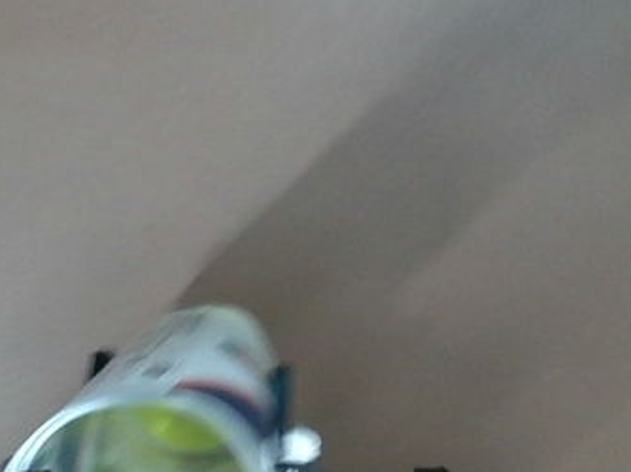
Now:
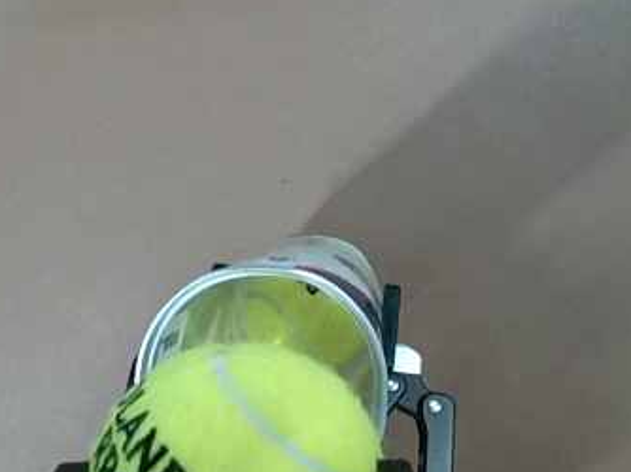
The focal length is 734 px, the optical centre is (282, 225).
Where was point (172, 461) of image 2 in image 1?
moved
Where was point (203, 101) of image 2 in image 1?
[53, 141]
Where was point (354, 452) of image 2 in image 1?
moved
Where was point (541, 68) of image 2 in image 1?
[420, 102]
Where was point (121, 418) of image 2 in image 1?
moved
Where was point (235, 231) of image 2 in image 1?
[97, 285]
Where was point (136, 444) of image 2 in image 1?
moved
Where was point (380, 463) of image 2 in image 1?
on the gripper
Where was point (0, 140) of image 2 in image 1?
out of view
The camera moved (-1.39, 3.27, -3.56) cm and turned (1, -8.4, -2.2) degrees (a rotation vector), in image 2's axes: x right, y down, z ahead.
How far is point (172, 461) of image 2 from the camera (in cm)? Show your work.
In image 1: it moved, so can't triangulate
Estimated depth ≈ 13.4 cm
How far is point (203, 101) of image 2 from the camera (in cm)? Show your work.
In image 1: (53, 141)
Lens distortion: small
Without the rotation = (53, 141) rotated by (-1, 8.4, 2.2) degrees = (170, 150)
Shift in y = 150 - 101 = 49 px
Pixels from centre = 150 - 225 = -75 px
Depth = (focal length × move down - pixels from centre × move ahead) / shift = (734 × 3.27 - (-75) × (-3.56)) / 49 = (2400.18 - 267) / 49 = 2133.18 / 49 = 43.5 cm
